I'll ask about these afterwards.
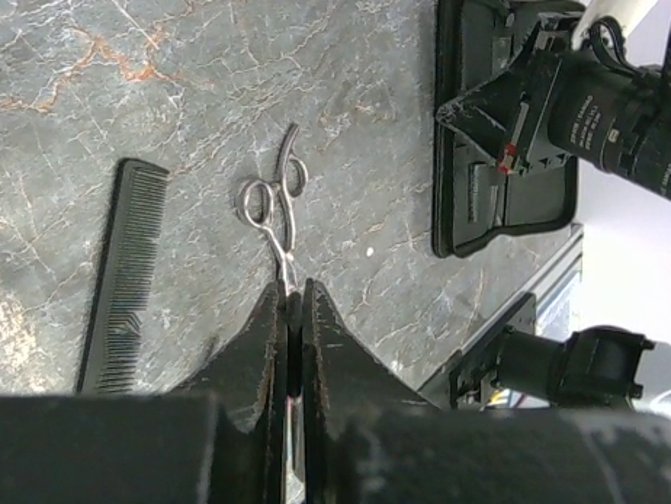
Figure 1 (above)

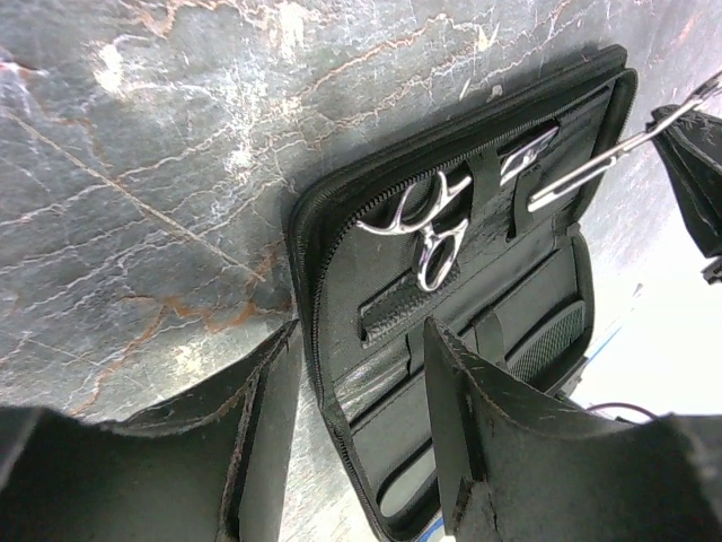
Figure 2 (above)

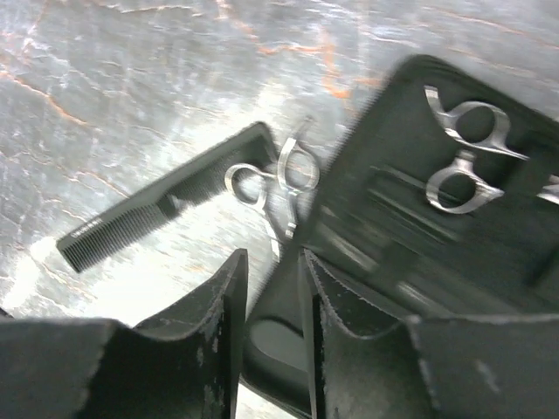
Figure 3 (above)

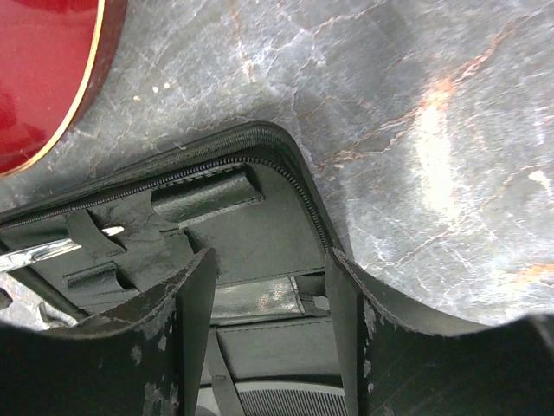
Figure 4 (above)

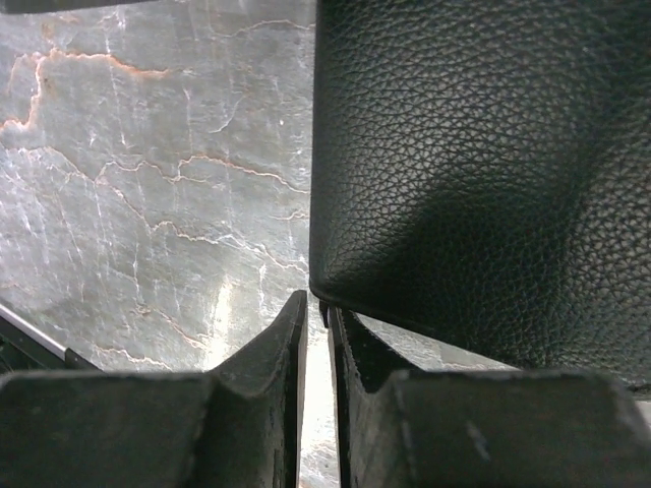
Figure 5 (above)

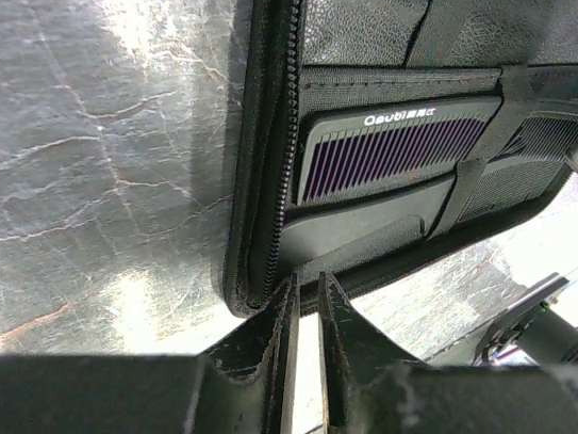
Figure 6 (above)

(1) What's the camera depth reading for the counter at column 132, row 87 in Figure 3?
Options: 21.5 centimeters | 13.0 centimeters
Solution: 21.5 centimeters
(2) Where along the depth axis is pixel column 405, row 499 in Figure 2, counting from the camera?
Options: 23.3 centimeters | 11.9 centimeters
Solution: 23.3 centimeters
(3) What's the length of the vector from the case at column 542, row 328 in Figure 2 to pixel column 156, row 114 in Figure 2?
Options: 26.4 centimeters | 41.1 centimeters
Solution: 26.4 centimeters
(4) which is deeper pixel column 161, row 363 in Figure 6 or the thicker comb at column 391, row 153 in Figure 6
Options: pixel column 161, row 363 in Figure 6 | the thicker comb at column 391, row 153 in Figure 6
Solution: the thicker comb at column 391, row 153 in Figure 6
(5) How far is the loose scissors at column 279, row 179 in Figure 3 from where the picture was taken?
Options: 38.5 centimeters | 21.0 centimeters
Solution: 21.0 centimeters
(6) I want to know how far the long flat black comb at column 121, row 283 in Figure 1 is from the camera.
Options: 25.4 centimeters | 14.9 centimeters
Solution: 25.4 centimeters
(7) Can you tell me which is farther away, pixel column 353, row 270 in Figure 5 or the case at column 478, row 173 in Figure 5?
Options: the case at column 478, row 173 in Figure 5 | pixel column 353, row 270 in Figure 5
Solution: pixel column 353, row 270 in Figure 5
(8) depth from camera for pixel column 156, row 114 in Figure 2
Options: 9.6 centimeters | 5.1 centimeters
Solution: 9.6 centimeters
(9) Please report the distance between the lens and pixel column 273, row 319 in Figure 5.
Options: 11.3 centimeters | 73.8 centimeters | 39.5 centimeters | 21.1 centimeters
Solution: 11.3 centimeters
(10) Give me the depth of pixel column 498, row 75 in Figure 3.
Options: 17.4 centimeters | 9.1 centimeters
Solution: 17.4 centimeters
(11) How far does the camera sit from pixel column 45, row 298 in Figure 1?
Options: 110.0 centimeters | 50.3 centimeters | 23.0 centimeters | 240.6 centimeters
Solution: 23.0 centimeters
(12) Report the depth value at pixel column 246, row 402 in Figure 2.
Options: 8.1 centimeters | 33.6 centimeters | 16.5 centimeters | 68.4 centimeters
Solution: 8.1 centimeters
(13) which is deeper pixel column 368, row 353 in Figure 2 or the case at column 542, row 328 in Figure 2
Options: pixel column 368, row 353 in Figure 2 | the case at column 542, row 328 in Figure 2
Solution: the case at column 542, row 328 in Figure 2
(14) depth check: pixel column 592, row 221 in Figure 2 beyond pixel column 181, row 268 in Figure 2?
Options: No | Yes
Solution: Yes
